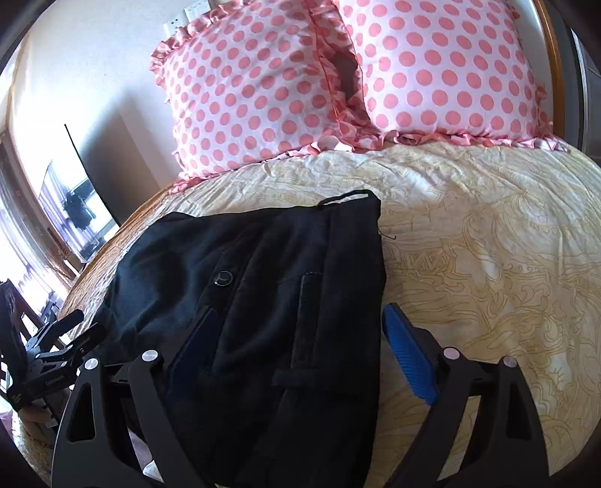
Of point (464, 121) and point (233, 393), nearest the camera position is point (233, 393).
Depth-wise, point (160, 101) exceeds point (364, 258) by 0.39 m.
When point (213, 323) and point (355, 131) are compared by camera distance, the farther is point (355, 131).
